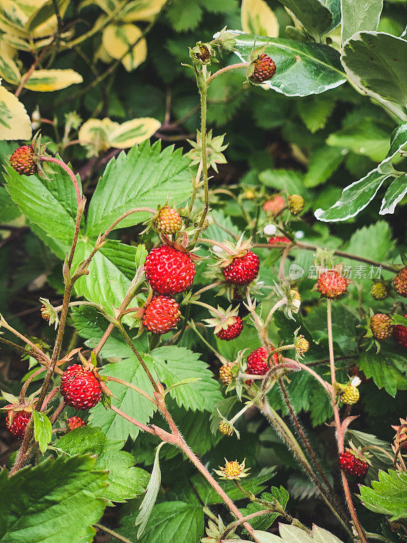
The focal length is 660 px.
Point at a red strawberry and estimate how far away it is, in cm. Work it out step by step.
Position in the image: (169, 270)
Edge pixels: (148, 255), (190, 285)
Span in pixels = √((190 − 148)² + (285 − 255)²) = 52 px
Real span ≈ 1.4 cm
Distance from the camera = focal length × real span ÷ span in pixels = 660 × 1.4 ÷ 52 = 17.8 cm
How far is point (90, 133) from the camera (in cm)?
27.8
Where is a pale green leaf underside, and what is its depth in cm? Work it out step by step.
Position in the image: (295, 64)
Edge pixels: (234, 37), (344, 82)
Span in pixels = √((344 − 234)² + (82 − 37)²) = 119 px
Real span ≈ 4.0 cm
Distance from the camera = focal length × real span ÷ span in pixels = 660 × 4.0 ÷ 119 = 22.2 cm
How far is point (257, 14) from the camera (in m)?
0.289
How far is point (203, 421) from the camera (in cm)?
23.2
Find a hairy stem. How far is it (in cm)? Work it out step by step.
Position in the image: (227, 70)
Edge pixels: (206, 80), (249, 62)
Span in pixels = √((249 − 206)² + (80 − 62)²) = 47 px
Real span ≈ 1.3 cm
Distance from the camera = focal length × real span ÷ span in pixels = 660 × 1.3 ÷ 47 = 18.3 cm
